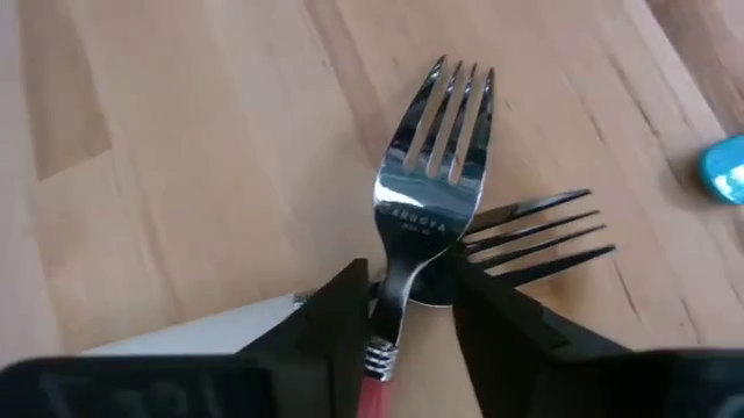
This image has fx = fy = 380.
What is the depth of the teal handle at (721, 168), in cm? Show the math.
Real size ~ 1.6 cm
Endpoints: (721, 142), (721, 200)
Size in the image = 200 - 142 = 58 px
Depth = focal length * real size / size in the image = 380 * 1.6 / 58 = 10.5 cm
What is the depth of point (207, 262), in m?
0.125
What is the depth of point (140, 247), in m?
0.129
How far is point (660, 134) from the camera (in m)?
0.111
